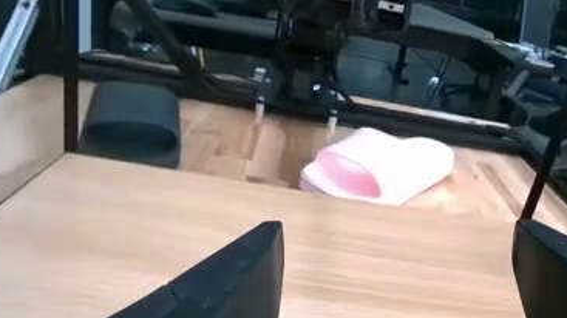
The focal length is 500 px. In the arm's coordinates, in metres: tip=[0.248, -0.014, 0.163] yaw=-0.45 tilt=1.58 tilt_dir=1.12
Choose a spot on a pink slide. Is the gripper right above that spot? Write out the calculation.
Pink slide: pixel (376, 169)
Spot straight below the gripper: below the picture
Gap right in the picture ≈ 0.038 m
Gap up in the picture ≈ 0.384 m
Picture right, in the arm's axes = (cos(yaw), sin(yaw)) = (cos(-0.45), sin(-0.45)) = (0.900, -0.435)
Picture up, in the arm's axes = (-sin(yaw), cos(yaw)) = (0.435, 0.900)
Move = gap right × picture right + gap up × picture up = 0.038 × (0.900, -0.435) + 0.384 × (0.435, 0.900) = (0.201, 0.329) m
Goal = tip + move = (0.248, -0.014) + (0.201, 0.329) = (0.449, 0.315) m
Distance to move = √(0.201² + 0.329²) = 0.386 m
Lined up (within 0.02 m)? 0.386 ≥ 0.02, so no
